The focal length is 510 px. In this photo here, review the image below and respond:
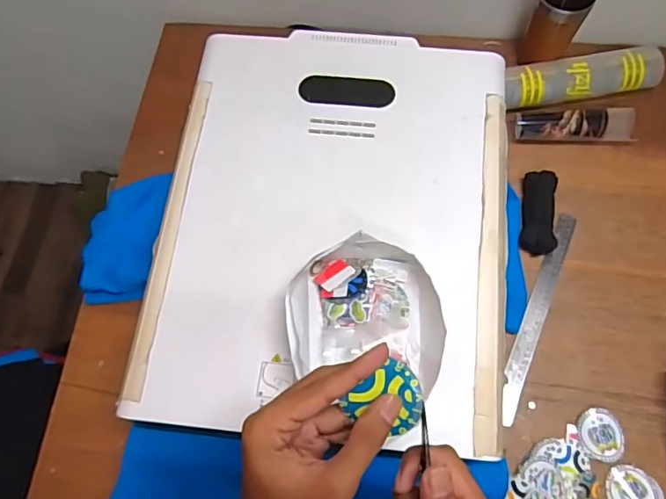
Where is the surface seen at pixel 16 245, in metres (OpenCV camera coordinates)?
(-1.081, -0.014, 1.769)

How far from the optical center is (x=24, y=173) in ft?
5.837

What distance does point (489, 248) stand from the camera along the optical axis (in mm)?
580

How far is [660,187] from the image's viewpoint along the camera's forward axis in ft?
2.569

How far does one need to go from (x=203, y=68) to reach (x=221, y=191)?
0.192 meters

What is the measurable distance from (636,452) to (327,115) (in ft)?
1.940

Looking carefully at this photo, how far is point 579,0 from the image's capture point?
757 millimetres

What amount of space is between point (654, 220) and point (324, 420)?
666mm

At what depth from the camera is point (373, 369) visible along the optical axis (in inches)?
12.55

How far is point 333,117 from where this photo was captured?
2.140ft

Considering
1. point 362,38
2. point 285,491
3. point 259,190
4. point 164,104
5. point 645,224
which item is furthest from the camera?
point 164,104

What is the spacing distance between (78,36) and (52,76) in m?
0.161

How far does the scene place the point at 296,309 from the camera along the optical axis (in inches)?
20.33

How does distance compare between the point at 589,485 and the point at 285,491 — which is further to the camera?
the point at 589,485

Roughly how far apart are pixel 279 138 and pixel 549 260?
42.7 cm

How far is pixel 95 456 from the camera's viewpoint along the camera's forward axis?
2.271ft

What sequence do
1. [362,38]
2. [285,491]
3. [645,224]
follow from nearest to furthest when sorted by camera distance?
[285,491]
[362,38]
[645,224]

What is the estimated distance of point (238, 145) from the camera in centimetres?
64.4

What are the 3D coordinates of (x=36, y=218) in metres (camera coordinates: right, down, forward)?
(-0.997, -0.105, 1.742)

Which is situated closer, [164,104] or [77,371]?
[77,371]

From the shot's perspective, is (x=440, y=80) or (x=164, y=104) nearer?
(x=440, y=80)

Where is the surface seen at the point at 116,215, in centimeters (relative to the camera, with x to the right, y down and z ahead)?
(-32.9, -5.2, 78.6)

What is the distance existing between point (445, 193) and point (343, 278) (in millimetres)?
166
